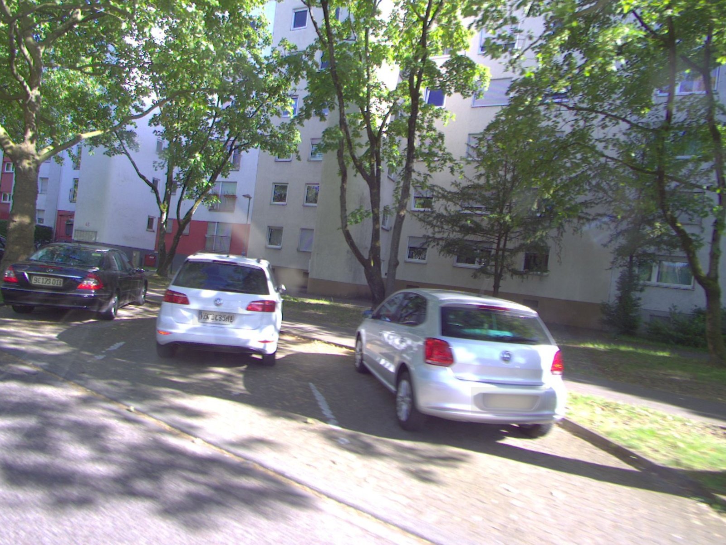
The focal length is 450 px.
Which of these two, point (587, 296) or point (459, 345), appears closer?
point (459, 345)

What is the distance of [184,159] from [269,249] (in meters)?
10.0

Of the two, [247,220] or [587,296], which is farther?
[247,220]

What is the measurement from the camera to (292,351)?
804 cm

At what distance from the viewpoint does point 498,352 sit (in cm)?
435

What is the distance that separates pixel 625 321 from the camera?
18726 millimetres

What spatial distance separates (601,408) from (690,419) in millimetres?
1133

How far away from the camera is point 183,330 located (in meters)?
5.86

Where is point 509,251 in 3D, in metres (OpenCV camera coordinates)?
(6.31, -0.87, 19.69)

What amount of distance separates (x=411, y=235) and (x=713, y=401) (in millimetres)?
18210

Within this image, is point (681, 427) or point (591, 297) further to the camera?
point (591, 297)

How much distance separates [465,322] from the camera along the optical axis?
14.7 ft

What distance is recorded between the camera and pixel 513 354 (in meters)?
4.31

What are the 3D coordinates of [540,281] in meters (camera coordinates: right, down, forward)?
(8.74, 0.46, 22.51)

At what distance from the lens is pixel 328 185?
22.9 metres

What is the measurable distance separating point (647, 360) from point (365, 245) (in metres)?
13.7

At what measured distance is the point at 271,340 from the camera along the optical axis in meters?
6.21

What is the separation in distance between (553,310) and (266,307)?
19.2 meters

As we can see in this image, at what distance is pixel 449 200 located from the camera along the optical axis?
820 inches

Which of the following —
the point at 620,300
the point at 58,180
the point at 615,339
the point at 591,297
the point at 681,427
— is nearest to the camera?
the point at 681,427

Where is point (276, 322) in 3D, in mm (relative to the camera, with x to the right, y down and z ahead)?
(-1253, 689, 6350)

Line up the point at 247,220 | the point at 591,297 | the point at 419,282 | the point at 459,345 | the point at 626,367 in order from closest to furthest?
1. the point at 459,345
2. the point at 626,367
3. the point at 591,297
4. the point at 419,282
5. the point at 247,220

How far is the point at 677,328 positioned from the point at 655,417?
1397 cm
